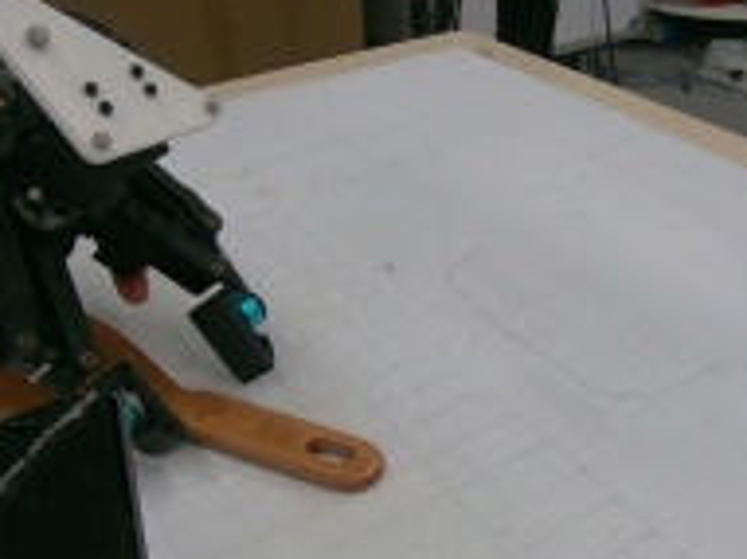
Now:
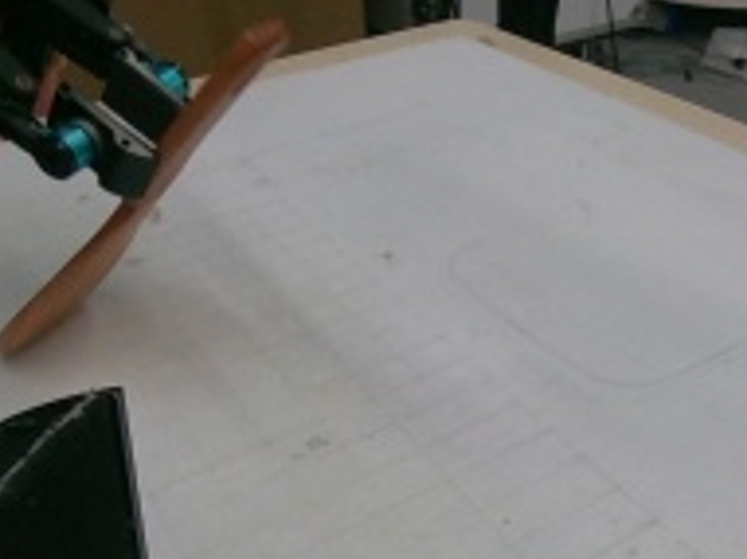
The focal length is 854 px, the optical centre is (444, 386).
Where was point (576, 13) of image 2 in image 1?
[575, 25]
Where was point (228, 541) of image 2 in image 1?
[230, 550]
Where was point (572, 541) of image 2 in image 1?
[572, 551]
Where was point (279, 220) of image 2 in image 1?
[280, 231]
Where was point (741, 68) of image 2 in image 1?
[738, 79]
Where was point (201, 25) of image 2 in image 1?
[201, 34]
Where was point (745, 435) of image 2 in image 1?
[742, 446]
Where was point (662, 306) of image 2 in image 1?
[661, 318]
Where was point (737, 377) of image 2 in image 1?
[735, 388]
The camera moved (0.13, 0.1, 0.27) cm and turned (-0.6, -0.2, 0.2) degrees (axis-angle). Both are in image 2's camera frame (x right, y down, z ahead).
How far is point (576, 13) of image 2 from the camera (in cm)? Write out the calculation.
In image 1: (575, 25)
Lens distortion: small
Without the rotation = (575, 25) rotated by (0.6, 0.2, -0.2) degrees = (577, 14)
Disparity in x = 577 − 576 = 1 px, too small to triangulate
Depth by eye ≈ 228.0 cm
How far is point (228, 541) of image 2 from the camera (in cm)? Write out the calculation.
In image 1: (230, 550)
Lens distortion: small
Without the rotation = (230, 550) rotated by (0.6, 0.2, -0.2) degrees = (234, 541)
Disparity in x = 234 − 228 = 6 px, too small to triangulate
Depth by eye ≈ 29.6 cm
